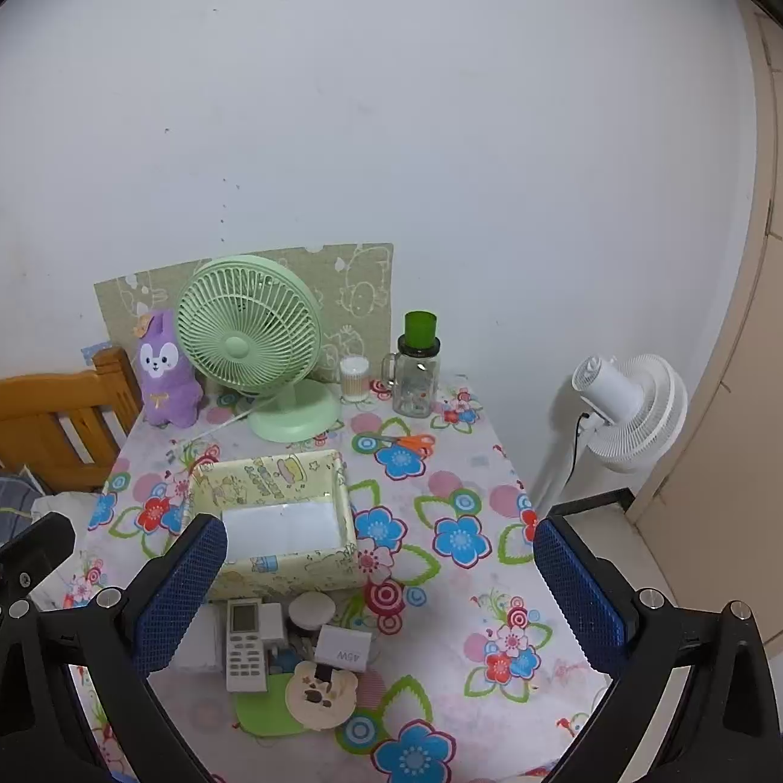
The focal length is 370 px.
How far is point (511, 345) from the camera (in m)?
0.785
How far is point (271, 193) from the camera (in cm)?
52.6
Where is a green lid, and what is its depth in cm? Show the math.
Pixel: (420, 324)
Edge pixels: (419, 349), (420, 311)
Size in the image = sqrt((420 - 419)**2 + (349 - 311)**2) = 38 px
Physical size ~ 6.3 cm
Depth = focal length * physical size / size in the image = 370 * 6.3 / 38 = 61.3 cm
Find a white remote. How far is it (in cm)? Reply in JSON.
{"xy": [246, 673], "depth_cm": 30.3}
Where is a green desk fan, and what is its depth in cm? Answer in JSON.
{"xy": [246, 316], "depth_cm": 42.8}
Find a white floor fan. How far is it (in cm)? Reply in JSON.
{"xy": [638, 398], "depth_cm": 66.7}
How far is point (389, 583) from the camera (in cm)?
42.3
